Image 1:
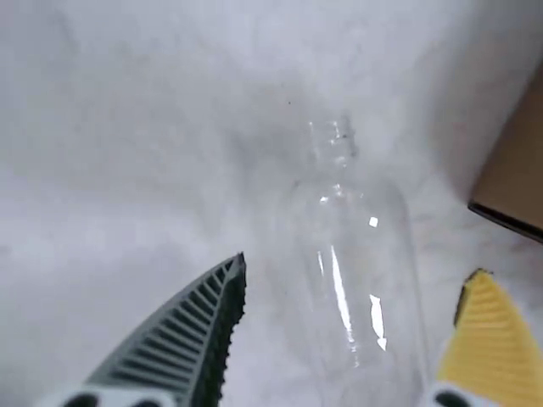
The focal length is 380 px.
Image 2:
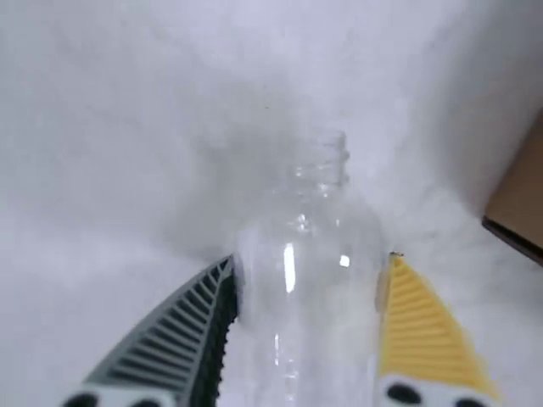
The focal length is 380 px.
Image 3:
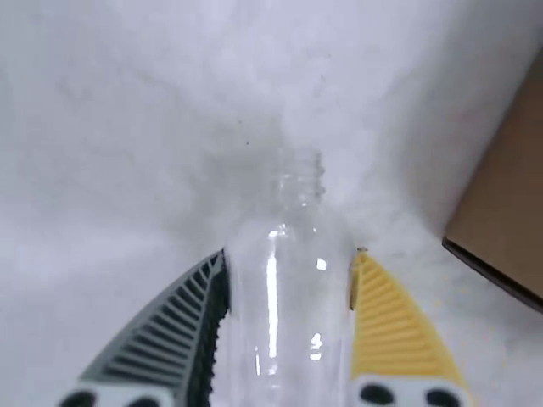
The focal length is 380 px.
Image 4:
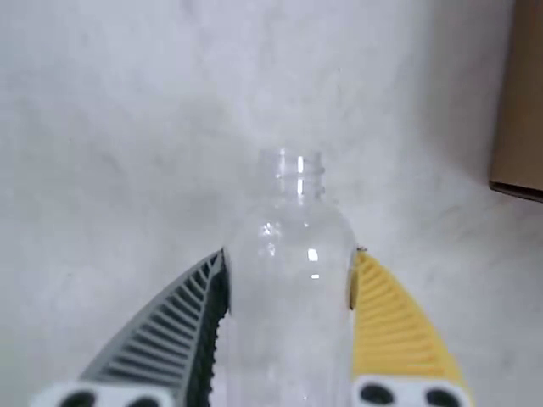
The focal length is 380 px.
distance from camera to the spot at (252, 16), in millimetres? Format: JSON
{"result_mm": 154}
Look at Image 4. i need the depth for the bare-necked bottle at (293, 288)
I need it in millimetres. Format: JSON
{"result_mm": 113}
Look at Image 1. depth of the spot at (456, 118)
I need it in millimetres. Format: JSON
{"result_mm": 148}
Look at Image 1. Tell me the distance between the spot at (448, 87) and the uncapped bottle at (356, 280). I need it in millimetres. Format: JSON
{"result_mm": 83}
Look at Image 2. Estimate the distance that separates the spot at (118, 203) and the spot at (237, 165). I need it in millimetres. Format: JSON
{"result_mm": 40}
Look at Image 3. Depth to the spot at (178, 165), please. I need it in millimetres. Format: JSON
{"result_mm": 129}
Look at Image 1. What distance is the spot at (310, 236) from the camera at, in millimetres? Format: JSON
{"result_mm": 151}
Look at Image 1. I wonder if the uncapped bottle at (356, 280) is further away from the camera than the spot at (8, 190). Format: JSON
{"result": true}
